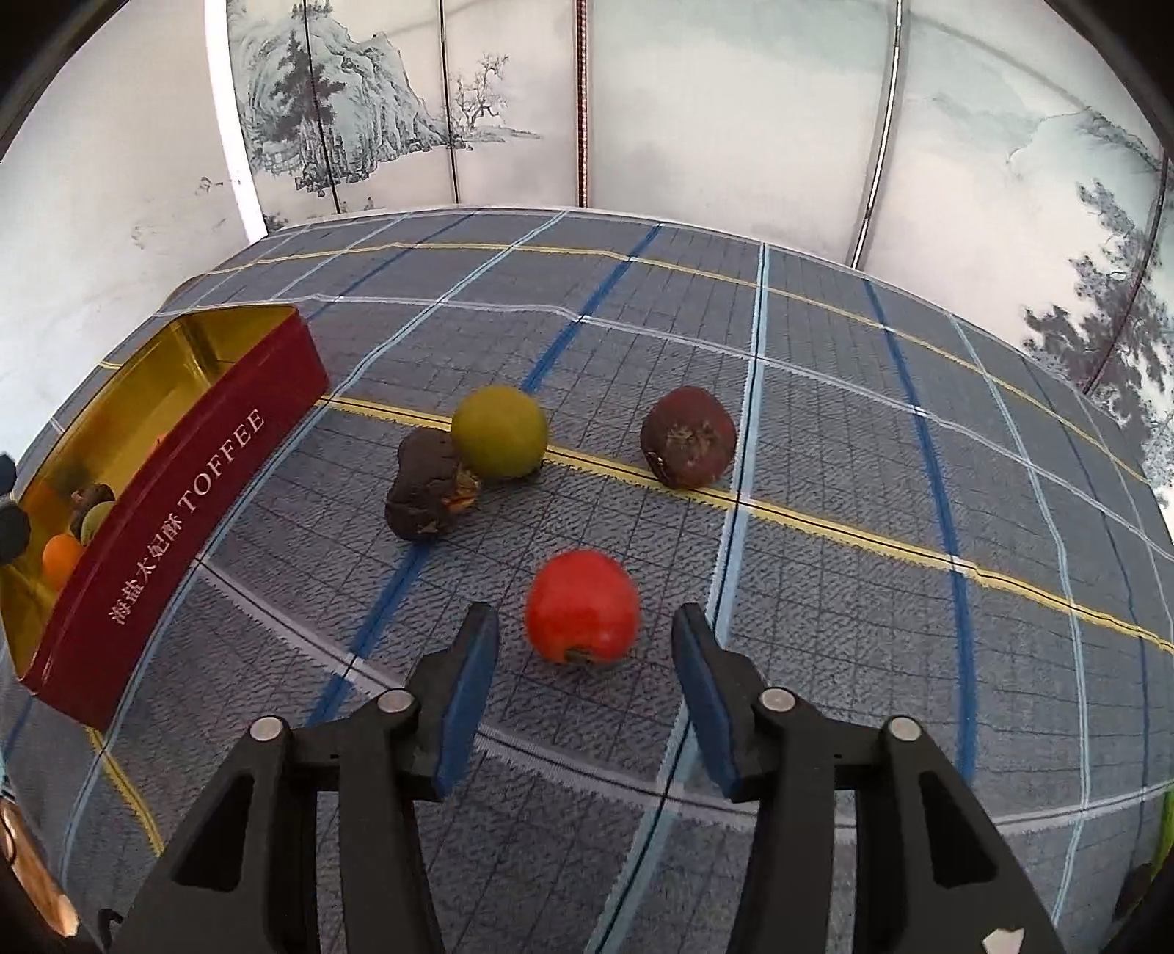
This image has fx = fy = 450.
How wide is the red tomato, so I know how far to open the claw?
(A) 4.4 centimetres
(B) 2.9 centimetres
(B) 2.9 centimetres
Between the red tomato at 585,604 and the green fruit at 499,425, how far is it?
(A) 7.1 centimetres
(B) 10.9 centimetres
(A) 7.1 centimetres
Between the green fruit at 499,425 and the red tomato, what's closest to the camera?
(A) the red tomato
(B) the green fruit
(A) the red tomato
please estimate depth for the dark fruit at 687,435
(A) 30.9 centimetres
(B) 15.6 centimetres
(B) 15.6 centimetres
